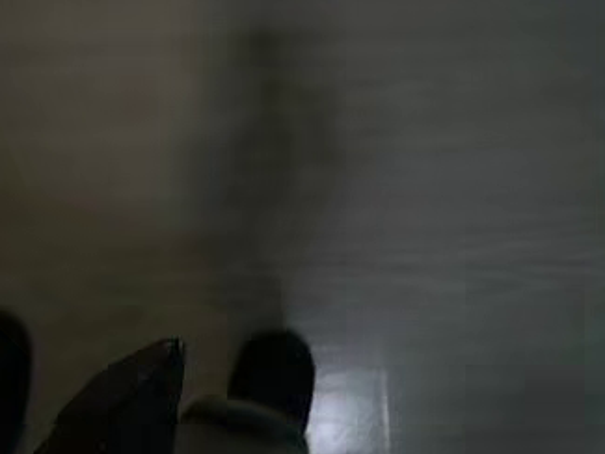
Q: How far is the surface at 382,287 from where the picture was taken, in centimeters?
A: 63.4 cm
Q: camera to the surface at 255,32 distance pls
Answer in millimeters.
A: 655 mm
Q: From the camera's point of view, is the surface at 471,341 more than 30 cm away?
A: yes
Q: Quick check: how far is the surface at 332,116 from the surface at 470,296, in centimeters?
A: 19.3 cm
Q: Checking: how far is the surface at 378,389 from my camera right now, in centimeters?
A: 63.0 cm
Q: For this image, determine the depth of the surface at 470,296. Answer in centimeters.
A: 63.1 cm
